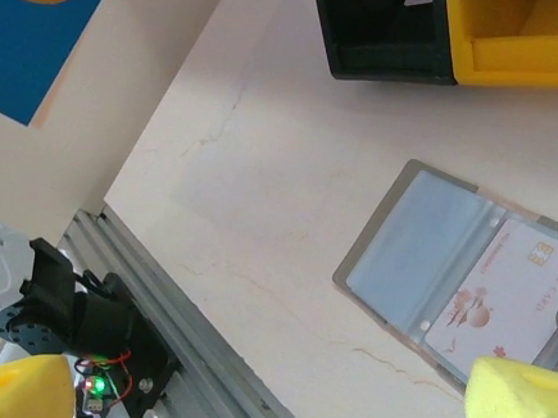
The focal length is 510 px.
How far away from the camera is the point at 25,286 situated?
1.365ft

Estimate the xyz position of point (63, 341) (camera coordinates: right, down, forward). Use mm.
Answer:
(-193, 119, 444)

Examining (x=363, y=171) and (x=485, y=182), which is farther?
(x=363, y=171)

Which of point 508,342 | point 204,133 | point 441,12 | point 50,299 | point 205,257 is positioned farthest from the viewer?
point 204,133

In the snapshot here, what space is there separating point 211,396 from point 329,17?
1.046 feet

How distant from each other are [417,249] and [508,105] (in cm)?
11.0

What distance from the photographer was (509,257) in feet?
0.921

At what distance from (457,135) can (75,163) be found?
592mm

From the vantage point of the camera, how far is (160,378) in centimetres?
45.2

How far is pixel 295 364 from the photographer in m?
0.363

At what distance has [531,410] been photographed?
74 millimetres

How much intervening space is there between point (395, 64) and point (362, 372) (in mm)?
215

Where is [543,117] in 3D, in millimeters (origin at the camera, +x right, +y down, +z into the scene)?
(160, -55, 307)

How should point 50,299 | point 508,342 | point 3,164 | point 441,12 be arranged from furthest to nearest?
point 3,164 > point 50,299 > point 441,12 > point 508,342

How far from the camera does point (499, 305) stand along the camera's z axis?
27.3cm

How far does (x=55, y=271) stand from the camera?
45.3 cm

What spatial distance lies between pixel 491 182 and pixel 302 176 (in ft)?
0.557

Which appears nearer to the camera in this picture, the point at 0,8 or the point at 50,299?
the point at 50,299

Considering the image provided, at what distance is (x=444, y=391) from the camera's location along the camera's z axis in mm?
282

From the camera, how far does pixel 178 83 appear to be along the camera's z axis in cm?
71.6

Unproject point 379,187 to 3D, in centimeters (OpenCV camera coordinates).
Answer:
(7.4, -1.6, 37.6)

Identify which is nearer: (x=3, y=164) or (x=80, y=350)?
(x=80, y=350)

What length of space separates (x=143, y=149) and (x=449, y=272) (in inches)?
20.39
